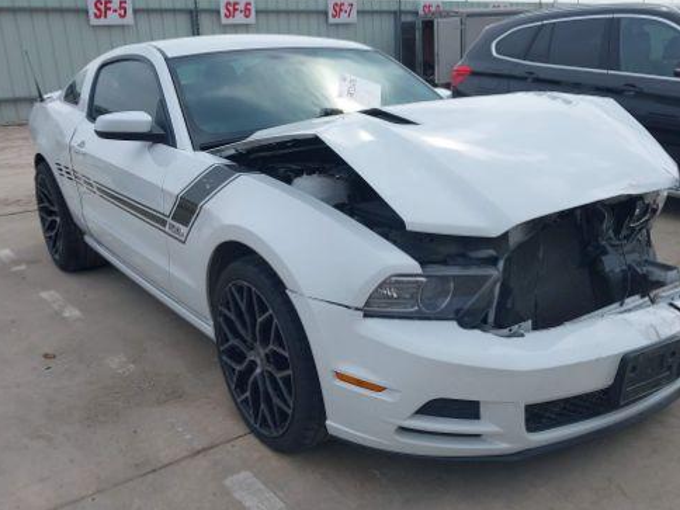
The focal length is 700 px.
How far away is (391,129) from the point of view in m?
2.45

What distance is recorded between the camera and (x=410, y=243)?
233cm

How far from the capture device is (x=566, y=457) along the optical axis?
251 cm

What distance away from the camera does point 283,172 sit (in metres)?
2.85

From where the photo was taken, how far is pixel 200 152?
3.05m

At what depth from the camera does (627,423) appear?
2.33 meters

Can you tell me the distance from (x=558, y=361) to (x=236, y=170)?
1454 millimetres

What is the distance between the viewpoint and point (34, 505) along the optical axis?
244cm

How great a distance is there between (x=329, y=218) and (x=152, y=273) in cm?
146

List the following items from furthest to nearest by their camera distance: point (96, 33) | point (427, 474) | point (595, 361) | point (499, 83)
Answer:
point (96, 33)
point (499, 83)
point (427, 474)
point (595, 361)

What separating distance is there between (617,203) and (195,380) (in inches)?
79.1

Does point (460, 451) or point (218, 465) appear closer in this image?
point (460, 451)

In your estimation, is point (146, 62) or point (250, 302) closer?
point (250, 302)

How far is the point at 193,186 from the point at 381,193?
1028 mm

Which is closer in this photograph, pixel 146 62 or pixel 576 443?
pixel 576 443

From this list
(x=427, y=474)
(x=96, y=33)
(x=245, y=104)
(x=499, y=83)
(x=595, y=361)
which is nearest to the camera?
(x=595, y=361)

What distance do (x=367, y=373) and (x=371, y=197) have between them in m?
0.74

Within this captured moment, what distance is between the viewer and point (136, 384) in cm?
327

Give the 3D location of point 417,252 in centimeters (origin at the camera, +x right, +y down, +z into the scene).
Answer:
(26, -1, 229)

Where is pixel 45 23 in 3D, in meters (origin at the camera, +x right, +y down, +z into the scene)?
(-5.70, -4.49, 13.83)

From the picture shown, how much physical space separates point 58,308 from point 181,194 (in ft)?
5.72

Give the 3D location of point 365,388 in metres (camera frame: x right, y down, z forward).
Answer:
(0.08, 0.42, 2.16)

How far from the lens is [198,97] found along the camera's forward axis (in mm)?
3338
